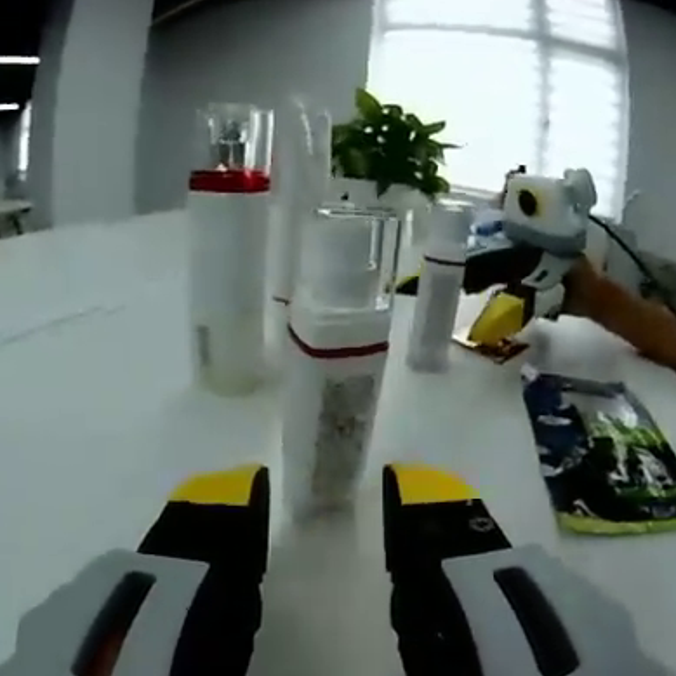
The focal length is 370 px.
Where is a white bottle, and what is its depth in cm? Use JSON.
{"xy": [226, 198], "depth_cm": 18.2}
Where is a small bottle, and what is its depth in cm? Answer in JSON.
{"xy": [339, 329], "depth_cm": 10.3}
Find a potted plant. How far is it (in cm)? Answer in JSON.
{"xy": [386, 153], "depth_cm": 84.9}
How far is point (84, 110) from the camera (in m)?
1.968
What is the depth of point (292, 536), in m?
0.123
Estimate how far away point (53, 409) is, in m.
0.170
